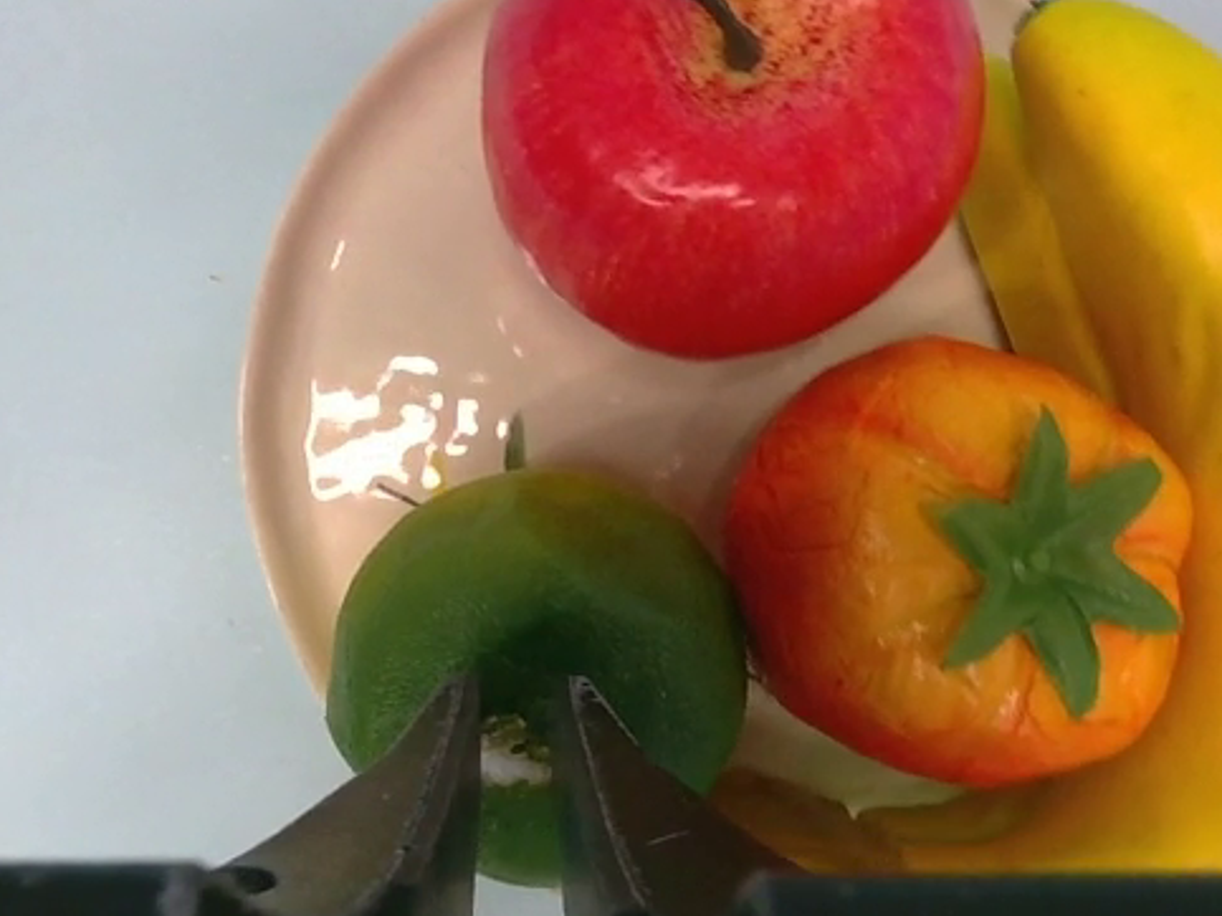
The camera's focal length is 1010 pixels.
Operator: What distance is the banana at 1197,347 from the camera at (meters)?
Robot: About 0.159 meters from the camera.
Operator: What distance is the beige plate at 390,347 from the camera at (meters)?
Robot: About 0.218 meters from the camera.
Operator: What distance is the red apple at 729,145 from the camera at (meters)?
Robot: About 0.141 meters from the camera.
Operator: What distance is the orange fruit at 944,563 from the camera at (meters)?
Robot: About 0.165 meters from the camera.
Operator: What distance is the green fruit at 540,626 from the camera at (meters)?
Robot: About 0.161 meters from the camera.
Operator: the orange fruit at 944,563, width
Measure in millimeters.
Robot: Roughly 76 millimeters.
